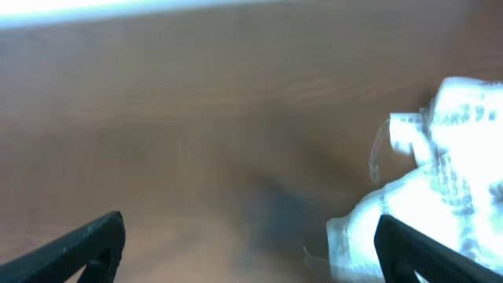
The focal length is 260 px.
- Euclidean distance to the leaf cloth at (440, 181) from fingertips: 26.1 cm
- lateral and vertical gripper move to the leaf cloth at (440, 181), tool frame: 19.8 cm right, 7.7 cm down
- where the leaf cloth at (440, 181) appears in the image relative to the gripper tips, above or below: above
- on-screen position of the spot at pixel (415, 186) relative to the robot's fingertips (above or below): above
